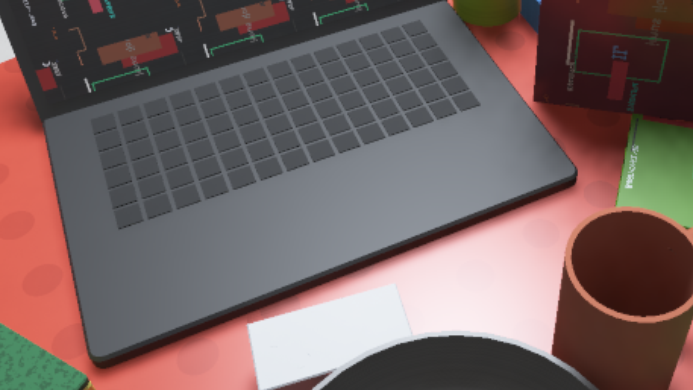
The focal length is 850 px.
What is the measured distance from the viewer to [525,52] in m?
0.671

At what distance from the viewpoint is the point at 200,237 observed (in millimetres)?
569

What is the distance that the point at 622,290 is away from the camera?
1.558 feet

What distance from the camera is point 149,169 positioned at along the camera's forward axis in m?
0.612

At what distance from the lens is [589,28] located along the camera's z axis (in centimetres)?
56.6

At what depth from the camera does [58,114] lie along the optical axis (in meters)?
0.658

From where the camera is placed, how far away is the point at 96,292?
1.808ft

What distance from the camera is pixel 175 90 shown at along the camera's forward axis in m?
0.664

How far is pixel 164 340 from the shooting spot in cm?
52.8
